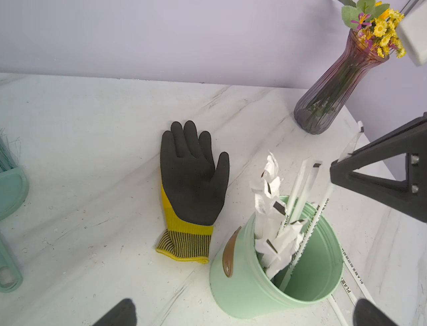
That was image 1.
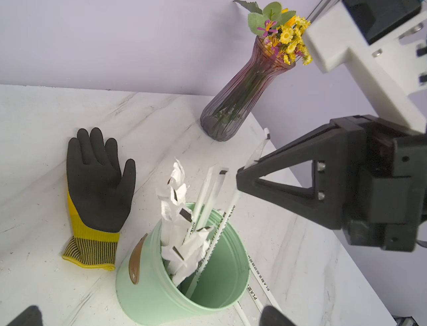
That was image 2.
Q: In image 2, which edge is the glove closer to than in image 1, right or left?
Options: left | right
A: left
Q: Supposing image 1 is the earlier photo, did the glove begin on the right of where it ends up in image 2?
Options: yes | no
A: yes
